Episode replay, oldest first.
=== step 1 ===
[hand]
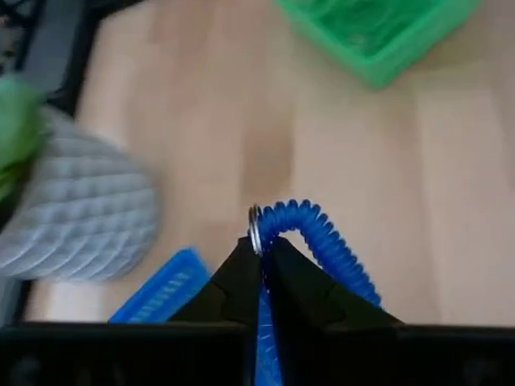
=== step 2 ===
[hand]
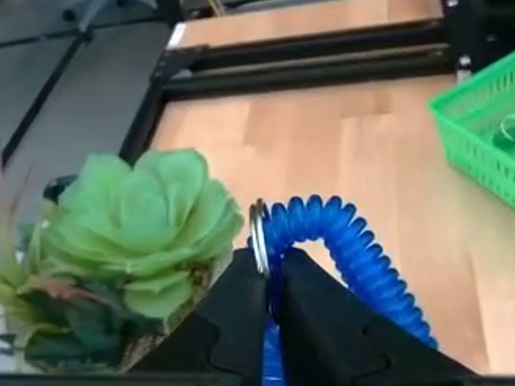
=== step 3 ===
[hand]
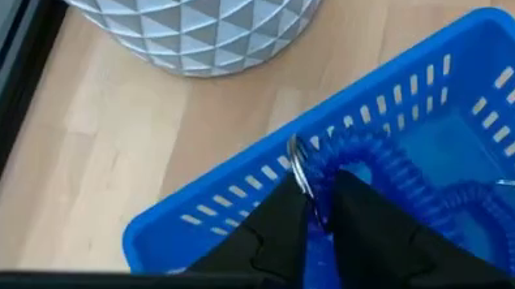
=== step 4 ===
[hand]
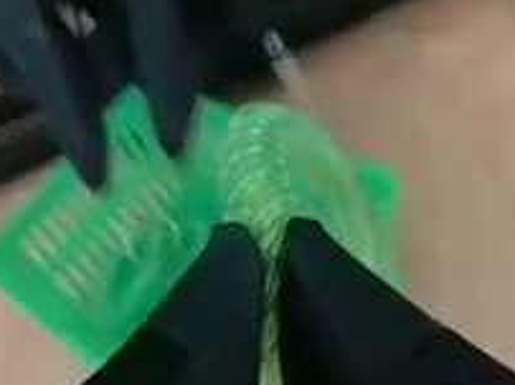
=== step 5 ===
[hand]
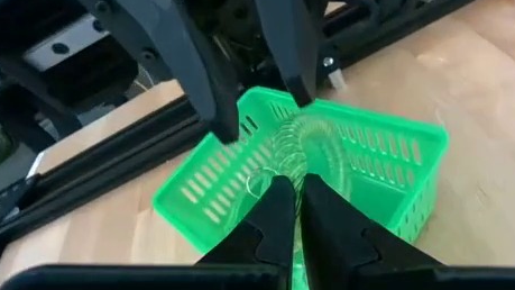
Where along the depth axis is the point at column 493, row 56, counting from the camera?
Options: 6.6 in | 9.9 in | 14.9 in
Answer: 9.9 in
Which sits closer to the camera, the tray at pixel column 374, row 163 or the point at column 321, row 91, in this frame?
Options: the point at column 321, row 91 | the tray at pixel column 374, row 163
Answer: the tray at pixel column 374, row 163
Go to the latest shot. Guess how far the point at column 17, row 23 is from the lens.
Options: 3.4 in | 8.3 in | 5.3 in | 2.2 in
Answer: 5.3 in
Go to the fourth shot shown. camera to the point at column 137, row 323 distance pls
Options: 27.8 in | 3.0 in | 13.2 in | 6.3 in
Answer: 13.2 in
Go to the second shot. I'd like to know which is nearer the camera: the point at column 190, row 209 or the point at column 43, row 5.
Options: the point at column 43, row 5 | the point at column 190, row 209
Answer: the point at column 190, row 209
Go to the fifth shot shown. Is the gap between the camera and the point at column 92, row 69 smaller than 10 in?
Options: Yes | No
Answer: Yes
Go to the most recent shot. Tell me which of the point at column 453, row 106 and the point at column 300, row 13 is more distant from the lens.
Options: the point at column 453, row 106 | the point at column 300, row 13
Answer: the point at column 453, row 106
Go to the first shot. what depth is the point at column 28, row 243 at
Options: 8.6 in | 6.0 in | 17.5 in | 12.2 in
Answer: 8.6 in
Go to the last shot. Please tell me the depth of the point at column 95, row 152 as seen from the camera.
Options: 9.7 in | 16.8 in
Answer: 16.8 in
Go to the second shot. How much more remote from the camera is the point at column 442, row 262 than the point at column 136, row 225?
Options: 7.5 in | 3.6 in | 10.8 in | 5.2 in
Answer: 5.2 in
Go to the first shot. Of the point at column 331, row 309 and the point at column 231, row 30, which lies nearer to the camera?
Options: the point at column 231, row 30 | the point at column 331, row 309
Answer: the point at column 331, row 309
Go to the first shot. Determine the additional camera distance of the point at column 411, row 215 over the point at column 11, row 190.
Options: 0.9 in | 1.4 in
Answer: 1.4 in
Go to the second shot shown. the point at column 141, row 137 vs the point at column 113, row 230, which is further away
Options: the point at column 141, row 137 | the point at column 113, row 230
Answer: the point at column 141, row 137
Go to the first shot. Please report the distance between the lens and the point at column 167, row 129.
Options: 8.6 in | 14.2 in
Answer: 14.2 in
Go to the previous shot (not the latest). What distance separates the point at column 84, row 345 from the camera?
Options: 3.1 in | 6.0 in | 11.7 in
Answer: 11.7 in
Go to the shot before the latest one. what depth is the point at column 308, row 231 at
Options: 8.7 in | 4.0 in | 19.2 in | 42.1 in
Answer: 4.0 in
